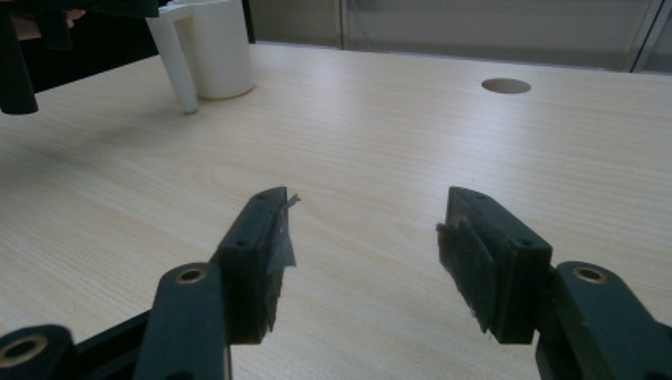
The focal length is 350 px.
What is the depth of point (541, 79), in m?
0.382
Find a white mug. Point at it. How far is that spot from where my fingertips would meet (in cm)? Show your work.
Where the fingertips would meet: at (362, 209), depth ≈ 11.2 cm
White mug: at (198, 32), depth ≈ 33.9 cm
Forward = object depth - fingertip depth = 33.9 - 11.2 = 22.7 cm
Right of the fingertips ≈ -14.4 cm
Down from the fingertips ≈ -16.2 cm
Distance = √(forward² + right² + down²) = √(22.7² + (-14.4)² + (-16.2)²) = 31.4 cm
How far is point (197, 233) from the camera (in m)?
0.210
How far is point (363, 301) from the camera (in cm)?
16.4
